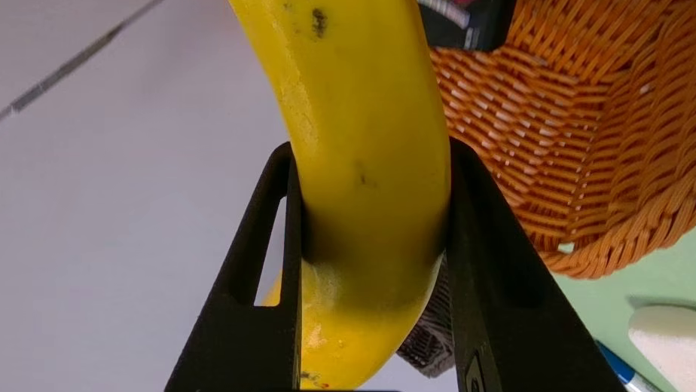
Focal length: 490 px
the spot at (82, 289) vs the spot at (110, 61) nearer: spot at (110, 61)
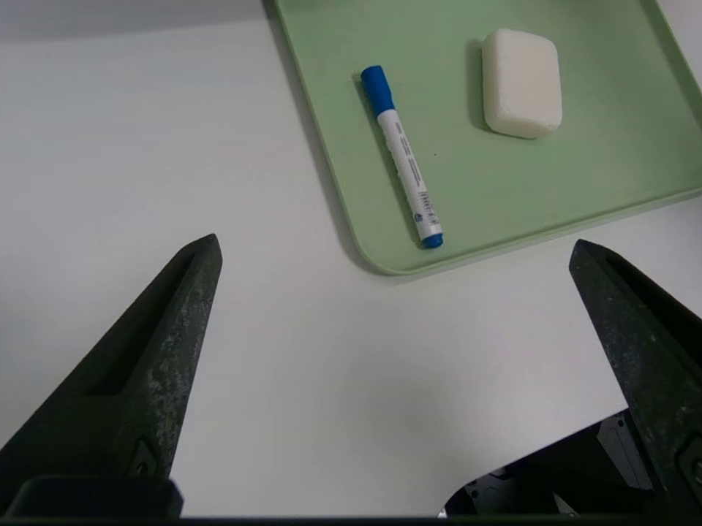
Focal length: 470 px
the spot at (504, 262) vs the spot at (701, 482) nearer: spot at (701, 482)
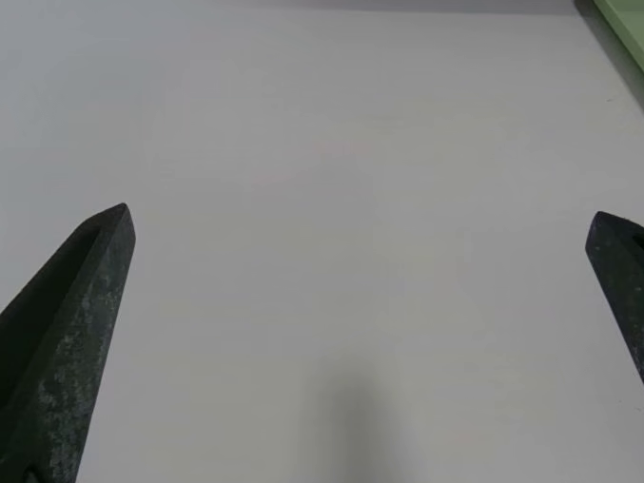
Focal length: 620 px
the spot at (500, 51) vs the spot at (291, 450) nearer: spot at (291, 450)
